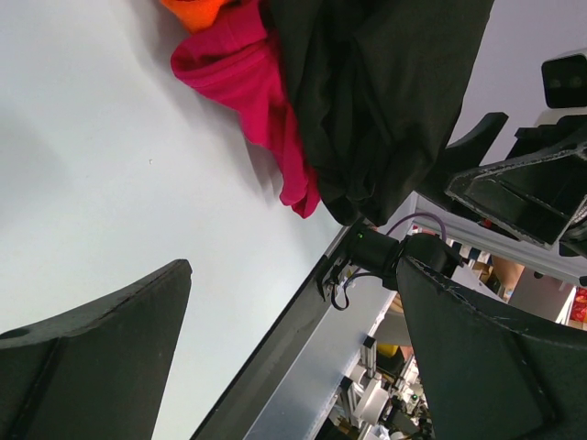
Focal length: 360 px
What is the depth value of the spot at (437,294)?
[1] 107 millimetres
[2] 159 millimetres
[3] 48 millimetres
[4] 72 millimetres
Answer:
[1] 107 millimetres
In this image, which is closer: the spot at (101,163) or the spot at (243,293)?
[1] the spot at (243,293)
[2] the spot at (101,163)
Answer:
[2] the spot at (101,163)
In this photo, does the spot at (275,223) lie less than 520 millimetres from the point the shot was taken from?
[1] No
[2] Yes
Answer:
[2] Yes
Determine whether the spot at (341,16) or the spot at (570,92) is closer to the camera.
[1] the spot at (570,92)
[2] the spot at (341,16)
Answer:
[2] the spot at (341,16)
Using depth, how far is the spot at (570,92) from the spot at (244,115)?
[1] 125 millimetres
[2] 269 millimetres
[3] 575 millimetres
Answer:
[2] 269 millimetres
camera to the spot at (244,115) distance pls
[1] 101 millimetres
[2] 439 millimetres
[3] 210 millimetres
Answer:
[3] 210 millimetres
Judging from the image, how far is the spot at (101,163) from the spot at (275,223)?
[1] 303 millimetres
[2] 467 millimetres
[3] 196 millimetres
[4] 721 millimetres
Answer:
[3] 196 millimetres
